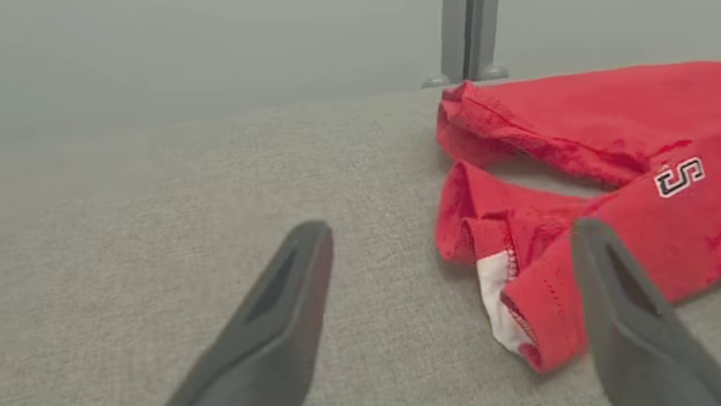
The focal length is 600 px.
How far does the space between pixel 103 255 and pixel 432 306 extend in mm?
131

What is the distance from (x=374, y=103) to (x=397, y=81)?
30.4 centimetres

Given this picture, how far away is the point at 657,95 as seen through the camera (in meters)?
0.299

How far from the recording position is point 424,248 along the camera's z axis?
0.788ft

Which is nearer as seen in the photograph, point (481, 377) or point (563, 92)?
point (481, 377)

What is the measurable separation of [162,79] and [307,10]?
0.505 ft

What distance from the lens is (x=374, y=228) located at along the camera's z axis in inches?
9.97

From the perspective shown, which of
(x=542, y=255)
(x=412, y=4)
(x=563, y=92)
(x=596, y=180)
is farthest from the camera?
(x=412, y=4)

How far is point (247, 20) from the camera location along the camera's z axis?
599mm

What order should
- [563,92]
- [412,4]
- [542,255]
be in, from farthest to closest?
[412,4], [563,92], [542,255]

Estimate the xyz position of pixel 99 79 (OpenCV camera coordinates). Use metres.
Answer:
(-0.238, -0.116, 0.598)

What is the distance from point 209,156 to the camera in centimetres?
32.0

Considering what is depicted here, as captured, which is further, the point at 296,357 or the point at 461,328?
the point at 461,328

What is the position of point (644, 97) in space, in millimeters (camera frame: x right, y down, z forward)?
(150, -56, 298)

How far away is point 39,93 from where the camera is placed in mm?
593

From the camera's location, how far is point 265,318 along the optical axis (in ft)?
0.273

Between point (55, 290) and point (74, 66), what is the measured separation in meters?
0.409

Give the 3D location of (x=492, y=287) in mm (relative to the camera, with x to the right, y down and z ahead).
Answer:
(45, 29, 202)

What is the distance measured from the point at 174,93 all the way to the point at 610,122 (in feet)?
1.518

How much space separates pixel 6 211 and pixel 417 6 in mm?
457

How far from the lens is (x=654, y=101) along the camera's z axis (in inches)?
11.65

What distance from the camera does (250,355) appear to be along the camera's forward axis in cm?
7.8
